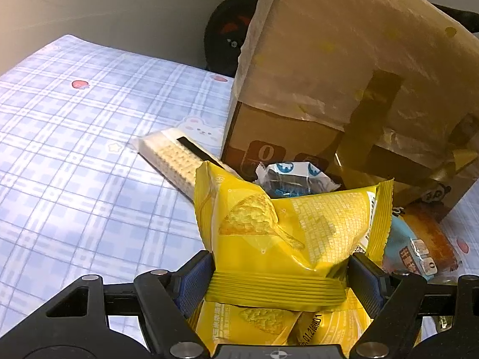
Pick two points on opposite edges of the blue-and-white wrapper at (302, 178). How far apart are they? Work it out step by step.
Physical size ≈ 6.5 cm
Edges: (256, 181), (328, 177)
Size in pixels = √((328 - 256)² + (181 - 177)²) = 72 px
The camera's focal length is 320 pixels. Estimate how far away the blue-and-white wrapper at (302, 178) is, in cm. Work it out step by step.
Distance = focal length × physical size / size in pixels = 320 × 6.5 / 72 = 28.9 cm
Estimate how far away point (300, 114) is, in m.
0.27
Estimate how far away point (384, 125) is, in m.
0.28
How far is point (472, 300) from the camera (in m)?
0.08
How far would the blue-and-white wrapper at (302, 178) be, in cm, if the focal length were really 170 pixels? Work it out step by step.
Distance = focal length × physical size / size in pixels = 170 × 6.5 / 72 = 15.3 cm
